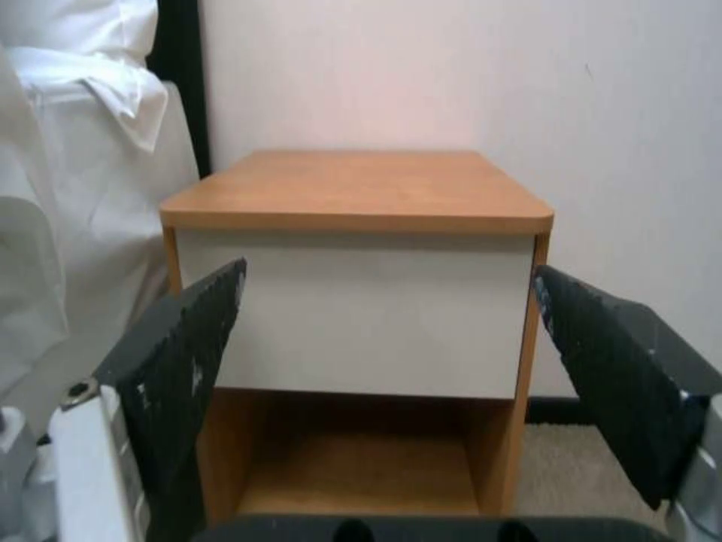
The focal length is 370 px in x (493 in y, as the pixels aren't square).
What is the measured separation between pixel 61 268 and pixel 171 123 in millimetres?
351

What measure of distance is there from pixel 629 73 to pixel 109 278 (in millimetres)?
761

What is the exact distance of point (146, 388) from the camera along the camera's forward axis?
75 mm

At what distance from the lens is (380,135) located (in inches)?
25.42

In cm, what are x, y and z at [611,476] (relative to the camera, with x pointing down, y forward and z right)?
(28.6, 67.2, 45.4)

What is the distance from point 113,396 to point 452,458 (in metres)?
0.626

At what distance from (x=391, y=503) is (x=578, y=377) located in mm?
524

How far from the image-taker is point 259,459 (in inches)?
24.27

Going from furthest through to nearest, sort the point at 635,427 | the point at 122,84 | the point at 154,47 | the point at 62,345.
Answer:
the point at 154,47 → the point at 122,84 → the point at 62,345 → the point at 635,427

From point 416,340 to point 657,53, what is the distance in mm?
548

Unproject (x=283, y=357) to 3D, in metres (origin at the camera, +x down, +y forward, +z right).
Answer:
(0.072, 0.404, -0.086)

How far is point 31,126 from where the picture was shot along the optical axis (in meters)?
0.227

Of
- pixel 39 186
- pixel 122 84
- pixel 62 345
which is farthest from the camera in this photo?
pixel 122 84

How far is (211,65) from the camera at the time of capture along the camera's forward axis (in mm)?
635

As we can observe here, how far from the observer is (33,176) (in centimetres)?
21.9

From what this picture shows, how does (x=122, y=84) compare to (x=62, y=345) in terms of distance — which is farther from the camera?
(x=122, y=84)

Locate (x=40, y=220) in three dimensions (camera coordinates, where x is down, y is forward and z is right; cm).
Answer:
(-2.1, 21.4, -18.8)

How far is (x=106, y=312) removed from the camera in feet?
1.215

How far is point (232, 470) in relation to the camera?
52.9 centimetres

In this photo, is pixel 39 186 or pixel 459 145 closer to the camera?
pixel 39 186

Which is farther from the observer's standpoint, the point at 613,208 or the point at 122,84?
the point at 613,208

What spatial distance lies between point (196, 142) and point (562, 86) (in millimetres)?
622

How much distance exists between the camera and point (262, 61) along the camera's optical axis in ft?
2.061
